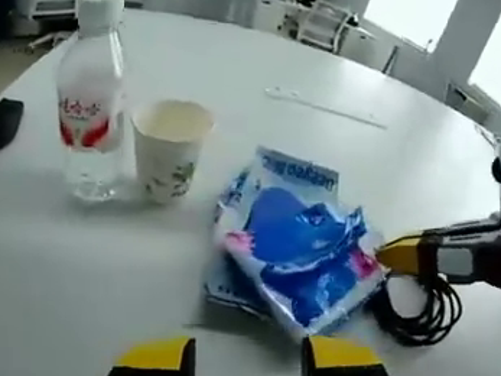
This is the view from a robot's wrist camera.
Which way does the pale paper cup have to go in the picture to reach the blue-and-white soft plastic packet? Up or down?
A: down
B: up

A

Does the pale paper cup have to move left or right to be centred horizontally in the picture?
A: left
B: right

B

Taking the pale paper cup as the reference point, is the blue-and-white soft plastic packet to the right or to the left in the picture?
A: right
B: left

A

